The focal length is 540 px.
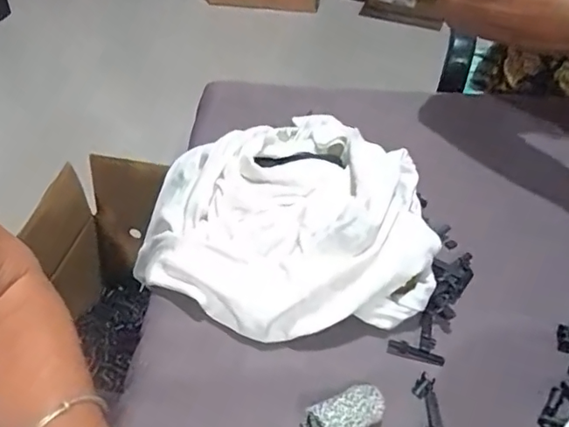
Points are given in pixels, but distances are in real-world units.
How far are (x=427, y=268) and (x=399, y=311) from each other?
1.34 inches

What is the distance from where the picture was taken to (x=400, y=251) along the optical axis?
0.362 m

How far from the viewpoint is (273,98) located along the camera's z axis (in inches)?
23.12

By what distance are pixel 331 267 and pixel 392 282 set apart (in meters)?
0.041

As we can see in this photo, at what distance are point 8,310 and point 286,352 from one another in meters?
0.175

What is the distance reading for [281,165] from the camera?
1.408 ft

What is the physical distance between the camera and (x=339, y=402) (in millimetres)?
308

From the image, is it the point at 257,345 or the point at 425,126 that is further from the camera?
the point at 425,126

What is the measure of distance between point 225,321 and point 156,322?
0.049 meters

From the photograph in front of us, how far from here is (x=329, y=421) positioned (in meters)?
0.299

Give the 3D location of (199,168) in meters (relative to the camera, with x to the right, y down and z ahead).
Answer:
(-0.072, -0.038, 0.452)

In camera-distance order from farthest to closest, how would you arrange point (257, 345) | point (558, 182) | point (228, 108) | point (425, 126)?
point (228, 108) > point (425, 126) > point (558, 182) > point (257, 345)

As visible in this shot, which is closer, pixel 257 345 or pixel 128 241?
pixel 257 345

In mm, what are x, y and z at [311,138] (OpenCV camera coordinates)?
(23, -65, 475)

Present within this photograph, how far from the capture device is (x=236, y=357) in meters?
0.343

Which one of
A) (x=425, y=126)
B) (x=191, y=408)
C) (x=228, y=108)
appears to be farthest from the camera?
(x=228, y=108)

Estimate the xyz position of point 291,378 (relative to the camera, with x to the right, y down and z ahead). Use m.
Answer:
(0.004, 0.102, 0.333)

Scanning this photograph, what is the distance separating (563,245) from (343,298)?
180 mm

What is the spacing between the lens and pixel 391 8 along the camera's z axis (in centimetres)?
192.0

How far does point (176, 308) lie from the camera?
1.214 feet

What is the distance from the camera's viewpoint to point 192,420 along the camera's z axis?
12.27 inches

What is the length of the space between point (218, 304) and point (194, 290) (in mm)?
20

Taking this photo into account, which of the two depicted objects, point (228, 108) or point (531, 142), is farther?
point (228, 108)
